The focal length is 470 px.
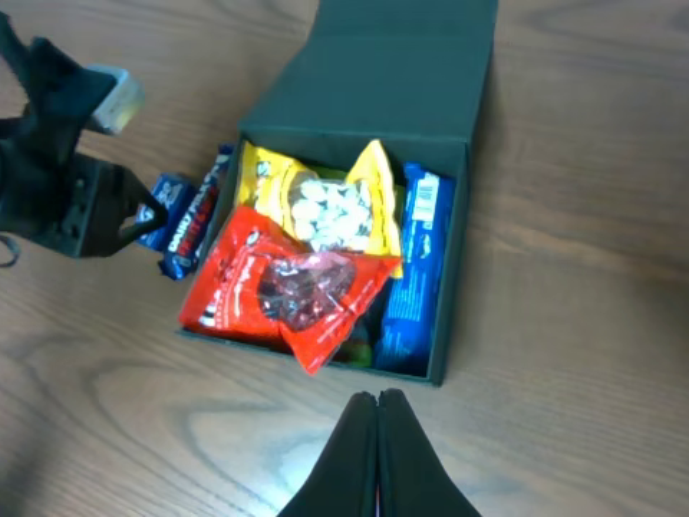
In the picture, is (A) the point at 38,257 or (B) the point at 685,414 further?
(A) the point at 38,257

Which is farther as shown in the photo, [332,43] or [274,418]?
[332,43]

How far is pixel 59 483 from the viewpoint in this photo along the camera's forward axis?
1.449ft

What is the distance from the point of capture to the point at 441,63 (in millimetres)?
437

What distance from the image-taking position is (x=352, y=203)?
1.242 feet

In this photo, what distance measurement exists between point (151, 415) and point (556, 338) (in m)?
0.364

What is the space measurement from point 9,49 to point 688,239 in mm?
478

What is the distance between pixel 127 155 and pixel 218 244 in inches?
9.27

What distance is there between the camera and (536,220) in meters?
0.397

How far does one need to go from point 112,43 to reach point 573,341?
0.635m

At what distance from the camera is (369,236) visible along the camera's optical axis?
0.373 meters

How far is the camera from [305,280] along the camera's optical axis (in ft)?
1.174

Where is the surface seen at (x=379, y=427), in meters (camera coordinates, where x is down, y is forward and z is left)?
(0.028, 0.078, -0.006)

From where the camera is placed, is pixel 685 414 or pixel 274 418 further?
pixel 274 418

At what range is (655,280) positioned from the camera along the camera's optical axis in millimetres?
357

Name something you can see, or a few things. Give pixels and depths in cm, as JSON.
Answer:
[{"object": "container", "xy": [404, 65], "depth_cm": 44.5}]

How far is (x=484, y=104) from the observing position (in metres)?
0.444

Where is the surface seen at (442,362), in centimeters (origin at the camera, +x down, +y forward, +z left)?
(8.3, 36.8, -7.9)
